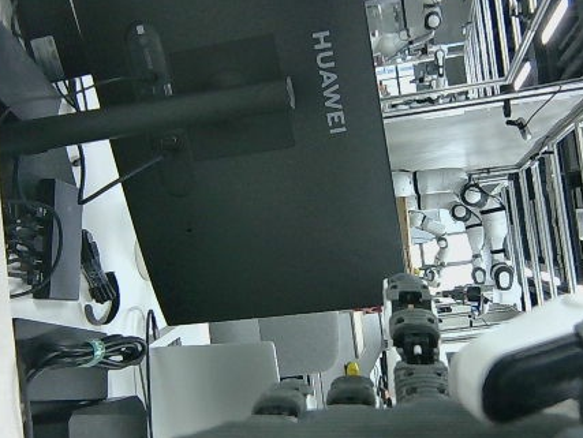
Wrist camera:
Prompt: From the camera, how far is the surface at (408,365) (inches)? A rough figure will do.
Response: 8 in

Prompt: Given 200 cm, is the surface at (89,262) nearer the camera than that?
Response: Yes

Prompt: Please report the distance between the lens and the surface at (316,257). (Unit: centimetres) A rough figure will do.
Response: 73 cm

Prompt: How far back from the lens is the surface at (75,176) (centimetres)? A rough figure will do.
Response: 83 cm

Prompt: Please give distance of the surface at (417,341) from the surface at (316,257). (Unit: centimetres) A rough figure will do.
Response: 52 cm

